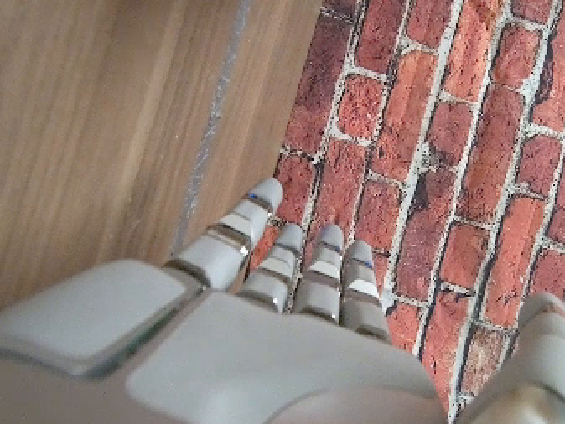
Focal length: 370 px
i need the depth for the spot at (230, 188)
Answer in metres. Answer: Approx. 0.365 m
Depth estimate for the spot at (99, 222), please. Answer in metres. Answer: Approx. 0.193 m
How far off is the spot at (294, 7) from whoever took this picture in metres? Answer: Approx. 0.405 m
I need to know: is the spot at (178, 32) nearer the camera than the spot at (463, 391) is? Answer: Yes
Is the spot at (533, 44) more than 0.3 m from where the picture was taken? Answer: Yes
